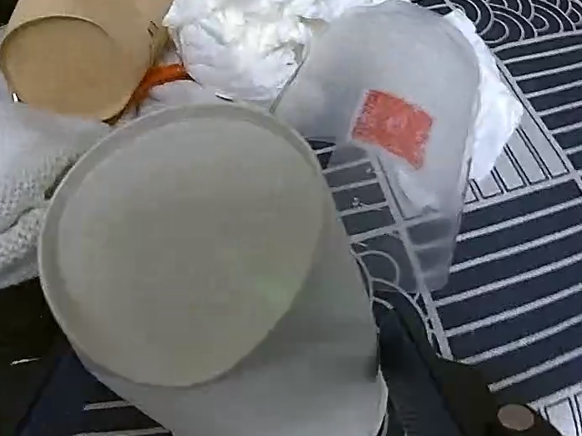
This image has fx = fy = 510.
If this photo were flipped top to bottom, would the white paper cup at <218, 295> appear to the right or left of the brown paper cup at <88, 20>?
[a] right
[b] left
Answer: a
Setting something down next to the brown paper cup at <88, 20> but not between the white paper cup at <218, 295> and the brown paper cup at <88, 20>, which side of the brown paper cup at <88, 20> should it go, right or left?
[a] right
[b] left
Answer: b
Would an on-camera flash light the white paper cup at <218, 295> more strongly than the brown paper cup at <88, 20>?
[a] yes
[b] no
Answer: a
